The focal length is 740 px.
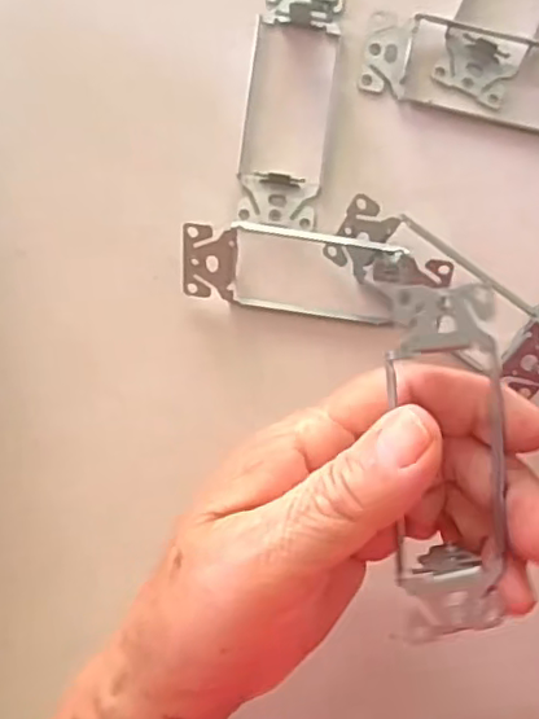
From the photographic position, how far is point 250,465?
22.2cm

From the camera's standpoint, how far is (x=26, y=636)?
319 millimetres

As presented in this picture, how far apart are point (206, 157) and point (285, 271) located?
0.195 ft

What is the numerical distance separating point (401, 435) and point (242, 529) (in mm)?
50

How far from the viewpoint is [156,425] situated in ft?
1.055

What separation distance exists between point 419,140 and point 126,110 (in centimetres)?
12.7

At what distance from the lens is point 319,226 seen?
318 millimetres

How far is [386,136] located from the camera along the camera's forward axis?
320 mm

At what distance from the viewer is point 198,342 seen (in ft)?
1.051

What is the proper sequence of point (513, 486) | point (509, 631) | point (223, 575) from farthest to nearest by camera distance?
point (509, 631), point (513, 486), point (223, 575)

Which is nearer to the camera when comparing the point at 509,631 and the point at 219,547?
the point at 219,547

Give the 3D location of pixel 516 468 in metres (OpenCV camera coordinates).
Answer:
(0.078, 0.035, 0.227)

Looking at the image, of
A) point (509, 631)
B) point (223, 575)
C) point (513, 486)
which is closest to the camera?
point (223, 575)

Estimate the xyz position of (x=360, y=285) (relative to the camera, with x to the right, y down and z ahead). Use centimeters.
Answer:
(3.9, -3.1, 31.2)

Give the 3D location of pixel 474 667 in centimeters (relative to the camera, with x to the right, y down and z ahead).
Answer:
(8.9, 13.3, 30.9)

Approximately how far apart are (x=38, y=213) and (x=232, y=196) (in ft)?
0.268

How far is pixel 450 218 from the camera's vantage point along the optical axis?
0.319m

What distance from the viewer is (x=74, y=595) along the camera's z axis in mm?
320

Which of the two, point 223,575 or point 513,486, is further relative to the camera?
point 513,486

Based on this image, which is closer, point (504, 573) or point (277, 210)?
point (504, 573)

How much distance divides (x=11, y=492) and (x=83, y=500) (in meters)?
0.029

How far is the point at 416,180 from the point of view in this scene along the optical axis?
1.047 ft

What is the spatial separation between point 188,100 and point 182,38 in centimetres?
2.7
